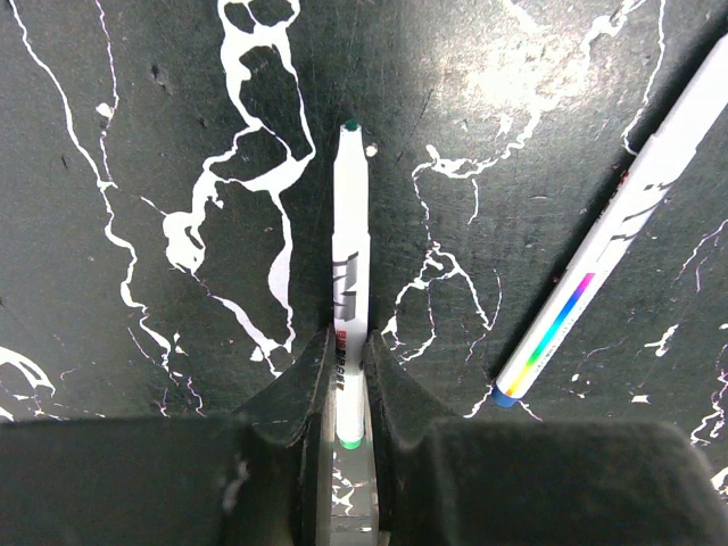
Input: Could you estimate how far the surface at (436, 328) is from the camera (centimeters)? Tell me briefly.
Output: From the lens, the surface at (436, 328) is about 14.7 centimeters away.
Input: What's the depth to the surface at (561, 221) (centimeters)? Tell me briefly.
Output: The camera is separated from the surface at (561, 221) by 12.1 centimeters.
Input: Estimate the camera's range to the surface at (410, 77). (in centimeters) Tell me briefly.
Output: The camera is separated from the surface at (410, 77) by 9.6 centimeters.
